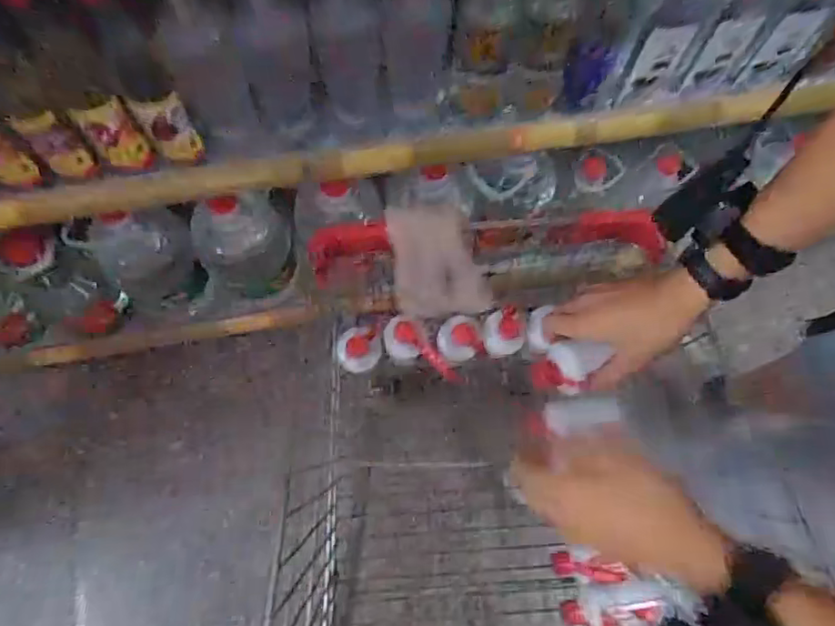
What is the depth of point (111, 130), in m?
0.633
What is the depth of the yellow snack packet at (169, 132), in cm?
65.3
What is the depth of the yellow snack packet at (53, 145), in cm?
63.6
